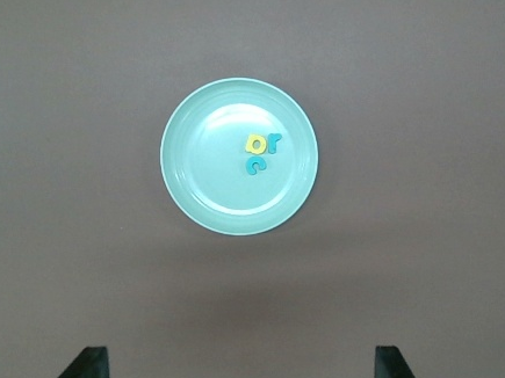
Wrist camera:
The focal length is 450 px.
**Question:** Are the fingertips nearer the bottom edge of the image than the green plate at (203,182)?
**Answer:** yes

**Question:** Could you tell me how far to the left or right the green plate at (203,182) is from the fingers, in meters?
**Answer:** left: 0.079

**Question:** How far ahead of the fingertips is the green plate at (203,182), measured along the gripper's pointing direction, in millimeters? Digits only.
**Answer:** 428

